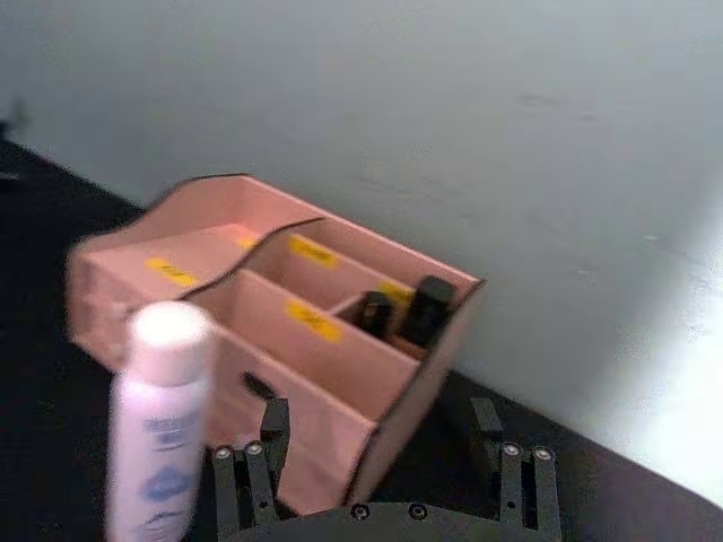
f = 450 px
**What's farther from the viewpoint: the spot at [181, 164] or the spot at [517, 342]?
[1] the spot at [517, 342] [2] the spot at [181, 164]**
2

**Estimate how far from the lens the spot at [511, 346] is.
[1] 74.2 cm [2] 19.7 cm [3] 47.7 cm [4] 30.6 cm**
3

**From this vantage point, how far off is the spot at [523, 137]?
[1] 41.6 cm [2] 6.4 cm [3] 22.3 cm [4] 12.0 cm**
1

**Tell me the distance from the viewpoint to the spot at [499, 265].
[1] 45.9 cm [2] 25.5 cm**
1

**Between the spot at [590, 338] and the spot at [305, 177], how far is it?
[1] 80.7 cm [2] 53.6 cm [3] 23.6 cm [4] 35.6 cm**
4

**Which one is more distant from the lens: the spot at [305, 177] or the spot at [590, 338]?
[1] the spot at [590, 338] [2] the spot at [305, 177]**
2

